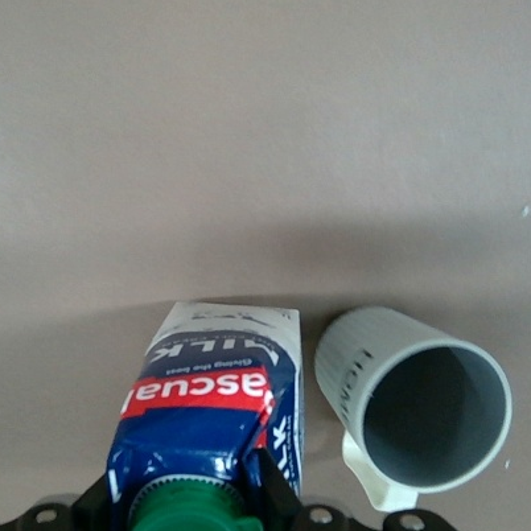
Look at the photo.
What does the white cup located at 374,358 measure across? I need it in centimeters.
8.0 centimeters

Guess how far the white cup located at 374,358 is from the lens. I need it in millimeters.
261 millimeters

